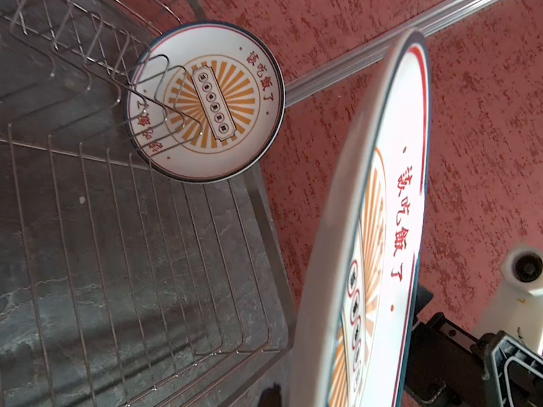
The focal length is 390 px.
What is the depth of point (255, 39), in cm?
44.0
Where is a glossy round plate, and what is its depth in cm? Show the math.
Location: (205, 127)
Edge pixels: (205, 22), (205, 181)
Size in the image = 181 - 22 = 159 px
Physical size: about 17.6 cm
Depth = focal length * physical size / size in the image = 390 * 17.6 / 159 = 43.2 cm
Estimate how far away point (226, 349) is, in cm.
48.2
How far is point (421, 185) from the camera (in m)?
0.189
